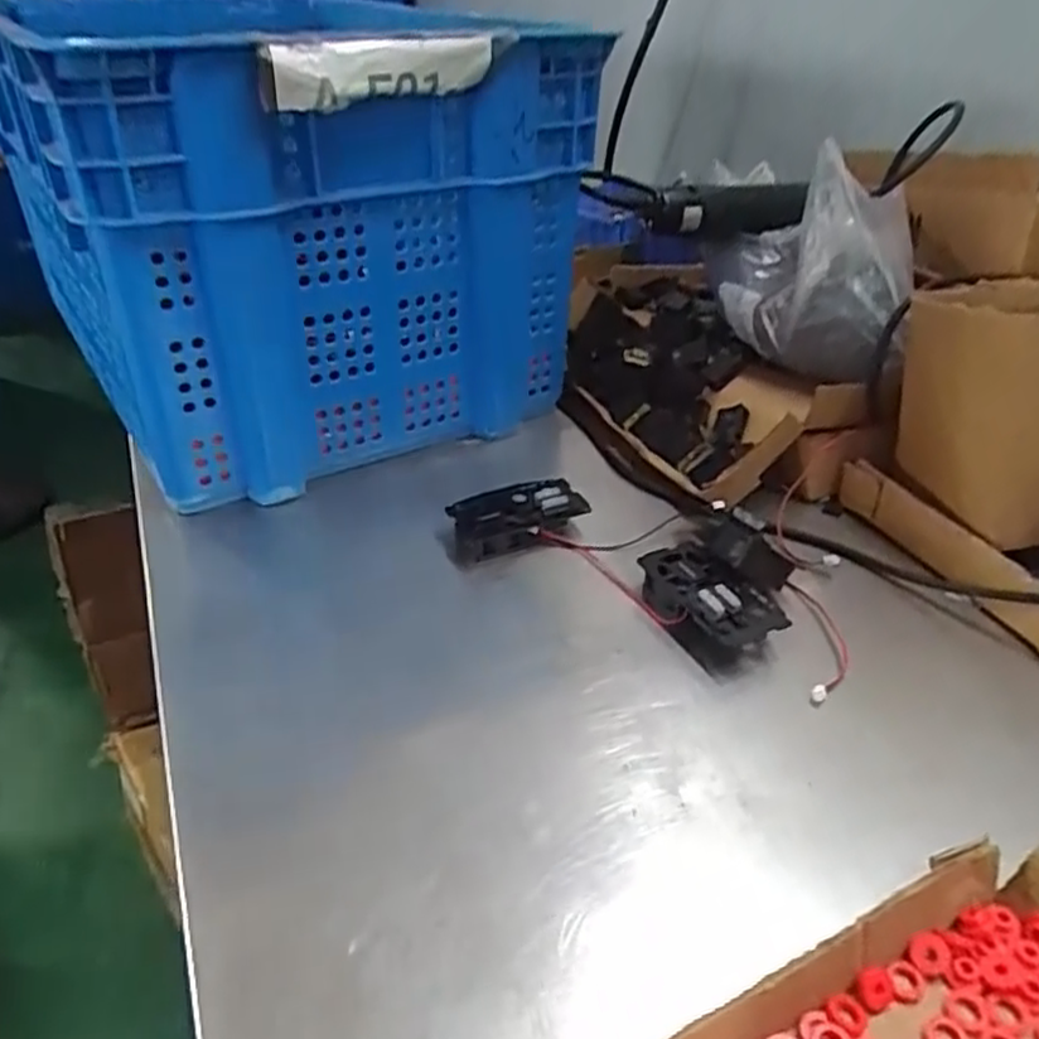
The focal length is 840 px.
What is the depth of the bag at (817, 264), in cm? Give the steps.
Opposite edges: (901, 186), (773, 363)
Physical size ≈ 15.9 cm
Apparent size = √((901 - 773)² + (363 - 186)²) = 218 px
Distance from the camera = focal length × physical size / apparent size = 840 × 15.9 / 218 = 61.3 cm
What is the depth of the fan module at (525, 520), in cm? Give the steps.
Opposite edges: (454, 539), (588, 504)
Physical size ≈ 9.9 cm
Apparent size = √((588 - 454)² + (539 - 504)²) = 138 px
Distance from the camera = focal length × physical size / apparent size = 840 × 9.9 / 138 = 60.3 cm
